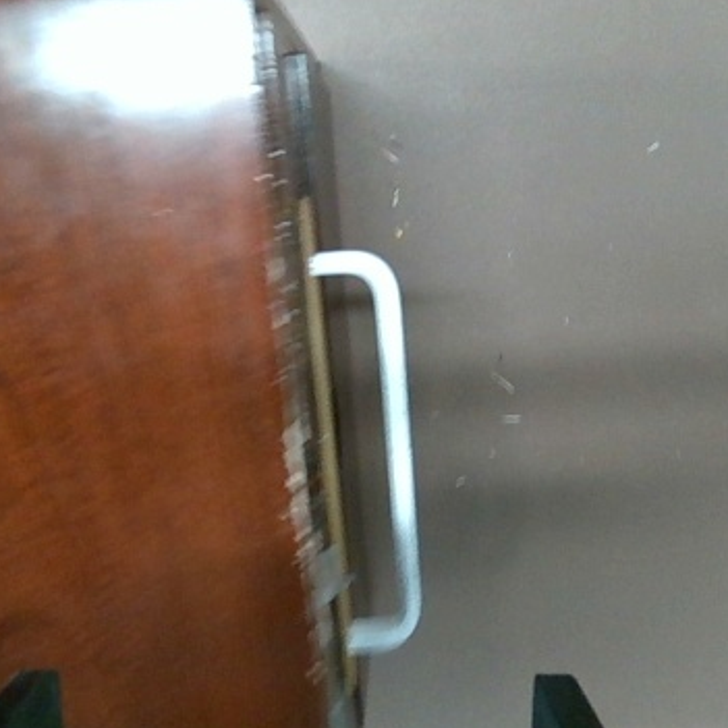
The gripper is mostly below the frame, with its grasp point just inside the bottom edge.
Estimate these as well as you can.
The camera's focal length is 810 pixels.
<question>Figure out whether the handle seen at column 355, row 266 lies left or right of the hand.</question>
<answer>right</answer>
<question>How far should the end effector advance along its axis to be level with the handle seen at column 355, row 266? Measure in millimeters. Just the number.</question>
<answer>144</answer>
